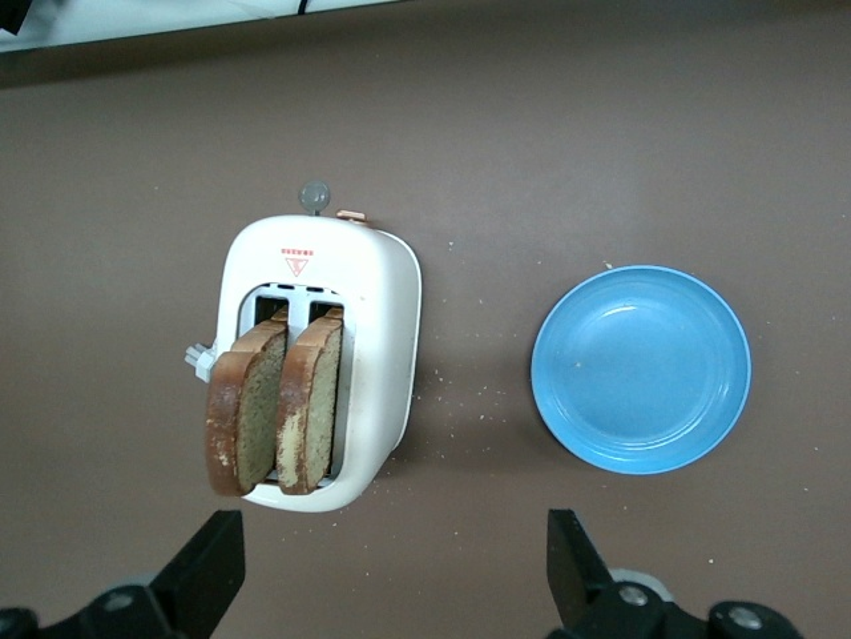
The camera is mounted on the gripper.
(1) Quick one: the blue plate or the white toaster, which is farther out from the camera?
Solution: the blue plate
(2) Across, is the blue plate bigger than 44cm?
Solution: no
(3) If you measured straight from the white toaster at (384, 348) to the blue plate at (641, 369) with a ruler, what would you get in centimeters?
Solution: about 26.7cm
